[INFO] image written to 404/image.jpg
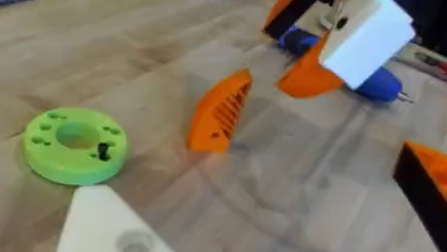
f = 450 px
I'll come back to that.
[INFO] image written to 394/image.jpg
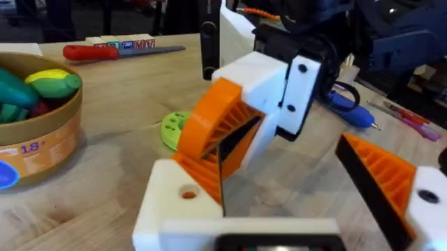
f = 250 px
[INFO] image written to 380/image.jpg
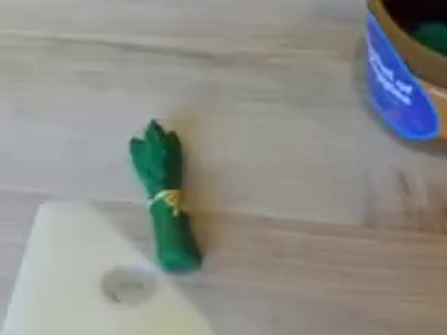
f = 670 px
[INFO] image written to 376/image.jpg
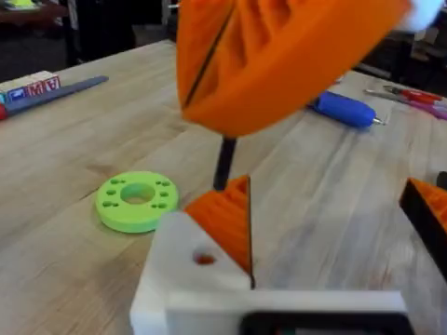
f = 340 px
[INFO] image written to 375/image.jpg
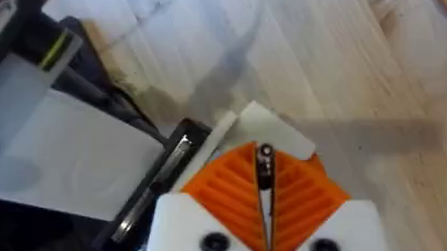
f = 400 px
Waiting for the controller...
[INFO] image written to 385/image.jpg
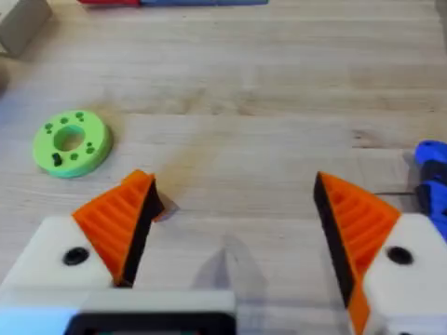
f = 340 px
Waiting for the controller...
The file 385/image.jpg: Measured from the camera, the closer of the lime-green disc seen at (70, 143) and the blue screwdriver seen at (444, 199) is the blue screwdriver.
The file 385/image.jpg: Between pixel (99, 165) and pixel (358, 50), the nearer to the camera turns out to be pixel (99, 165).
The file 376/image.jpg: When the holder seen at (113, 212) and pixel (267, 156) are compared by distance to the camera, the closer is the holder seen at (113, 212).
